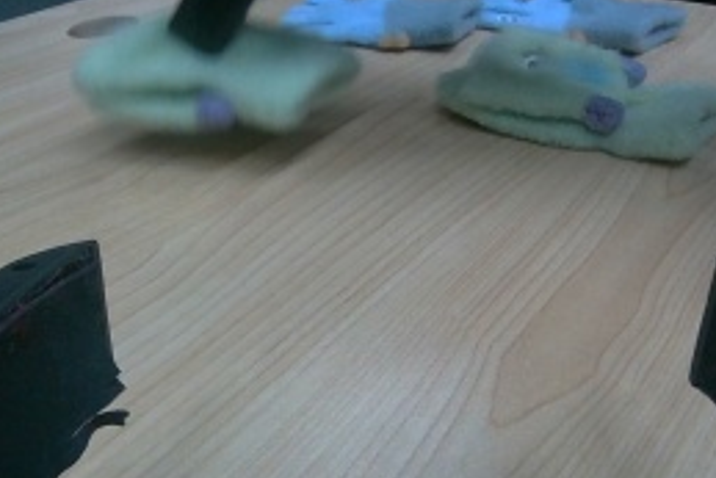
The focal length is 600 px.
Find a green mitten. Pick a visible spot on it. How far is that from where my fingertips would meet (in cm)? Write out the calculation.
Where the fingertips would meet: at (396, 286), depth ≈ 11.4 cm
Green mitten: at (153, 84), depth ≈ 24.8 cm
Ahead = object depth − fingertip depth = 24.8 − 11.4 = 13.4 cm
Right of the fingertips ≈ -8.9 cm
Down from the fingertips ≈ -7.5 cm
Straight-line distance = √(ahead² + right² + down²) = √(13.4² + (-8.9)² + (-7.5)²) = 17.7 cm
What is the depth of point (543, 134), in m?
0.258
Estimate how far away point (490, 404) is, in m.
0.155
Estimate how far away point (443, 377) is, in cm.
16.3
